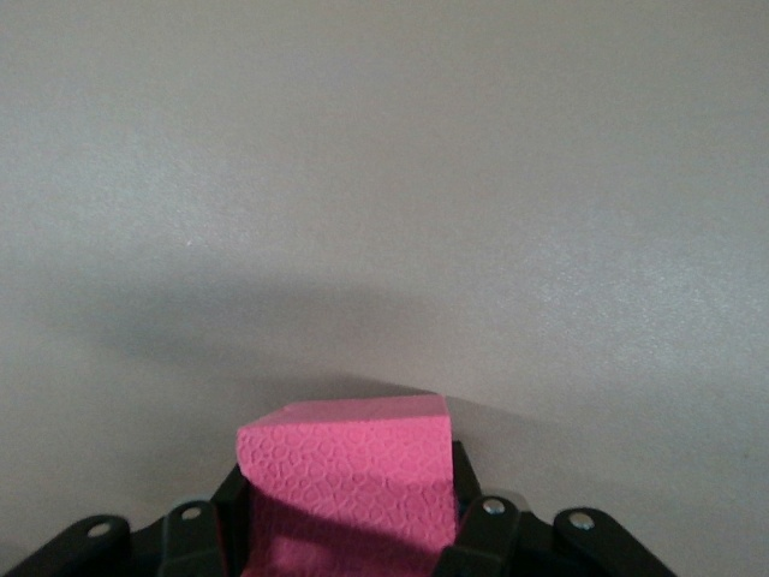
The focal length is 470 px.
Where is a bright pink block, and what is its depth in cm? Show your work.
Position in the image: (351, 477)
Opposite edges: (253, 494), (451, 484)
Size in pixels = √((451 − 253)² + (494 − 484)²) = 198 px
True size ≈ 5.4 cm
Depth = focal length × true size ÷ size in pixels = 470 × 5.4 ÷ 198 = 12.8 cm
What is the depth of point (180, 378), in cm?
19.8
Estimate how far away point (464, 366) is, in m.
0.188
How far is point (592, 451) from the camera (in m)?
0.182
